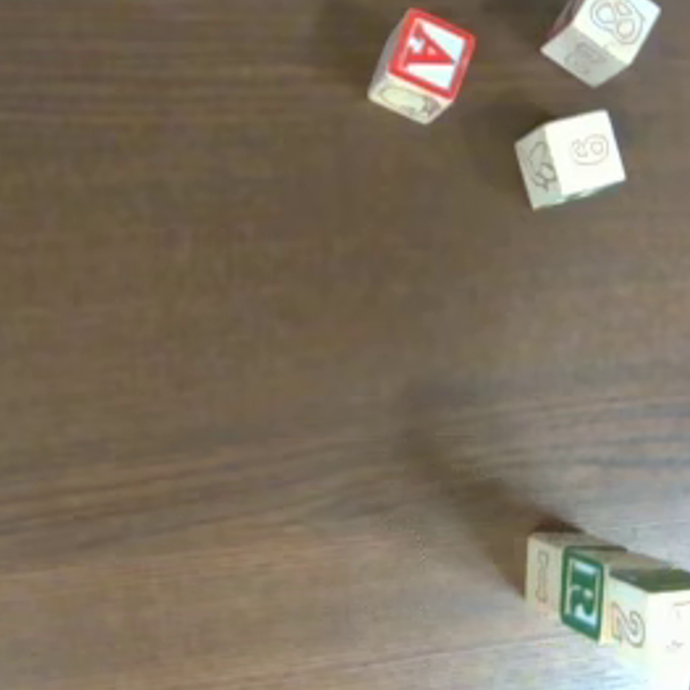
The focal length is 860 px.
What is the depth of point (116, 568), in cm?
34.1
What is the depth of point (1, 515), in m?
0.335
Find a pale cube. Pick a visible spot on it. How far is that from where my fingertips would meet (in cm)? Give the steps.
Where the fingertips would meet: pixel (277, 667), depth ~ 9.5 cm
Pale cube: pixel (565, 153), depth ~ 34.7 cm
Ahead = object depth - fingertip depth = 34.7 - 9.5 = 25.2 cm
Right of the fingertips ~ 11.5 cm
Down from the fingertips ~ -12.0 cm
Straight-line distance = sqrt(ahead**2 + right**2 + down**2) = sqrt(25.2**2 + 11.5**2 + (-12.0)**2) = 30.2 cm
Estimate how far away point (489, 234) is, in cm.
37.3
